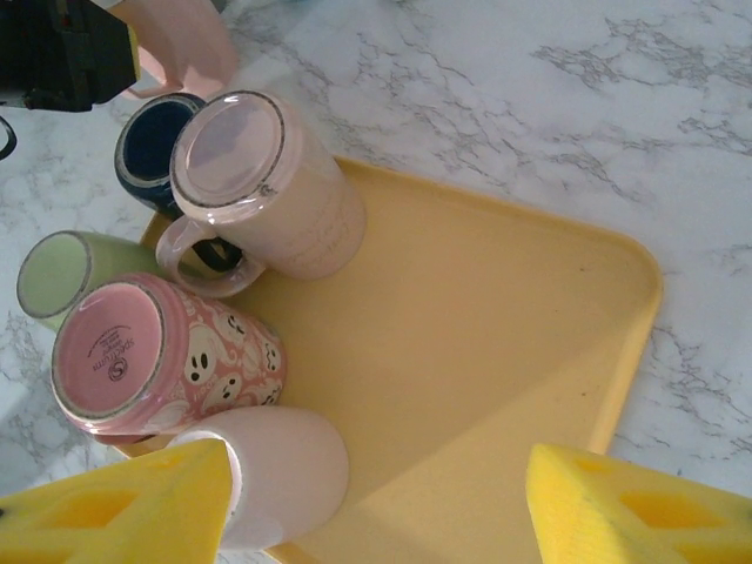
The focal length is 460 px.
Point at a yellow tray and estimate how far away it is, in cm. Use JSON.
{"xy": [494, 353], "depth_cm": 29.4}
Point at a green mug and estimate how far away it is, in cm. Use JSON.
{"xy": [65, 276], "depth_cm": 27.8}
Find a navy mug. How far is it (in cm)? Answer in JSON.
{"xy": [153, 147], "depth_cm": 32.1}
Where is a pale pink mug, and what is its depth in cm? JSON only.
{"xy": [288, 470], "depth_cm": 23.8}
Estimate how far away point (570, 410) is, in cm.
27.2
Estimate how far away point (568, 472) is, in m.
0.075
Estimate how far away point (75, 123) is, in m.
0.481
